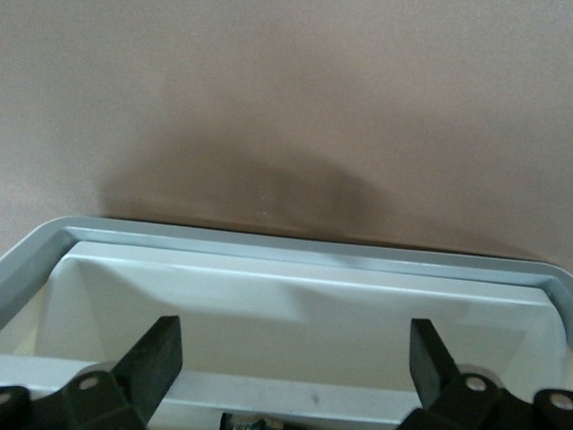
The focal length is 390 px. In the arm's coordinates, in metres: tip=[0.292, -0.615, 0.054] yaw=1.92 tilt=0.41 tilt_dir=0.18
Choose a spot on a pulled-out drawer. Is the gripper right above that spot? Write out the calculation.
Pulled-out drawer: at (318, 255)
Spot straight below the gripper: (303, 290)
Gap right in the image: about 0.006 m
Gap up in the image: about 0.011 m
Image right, in the arm's axes = (cos(yaw), sin(yaw)) = (cos(1.92), sin(1.92)) = (-0.342, 0.940)
Image up, in the arm's axes = (-sin(yaw), cos(yaw)) = (-0.940, -0.342)
Move = gap right * image right + gap up * image up = 0.006 * (-0.342, 0.940) + 0.011 * (-0.940, -0.342) = (-0.012, 0.002) m
Target = tip + move = (0.292, -0.615) + (-0.012, 0.002) = (0.280, -0.613) m
Distance to move = sqrt((-0.012)^2 + 0.002^2) = 0.012 m
Lined up (within 0.02 m)? 0.012 < 0.02, so yes
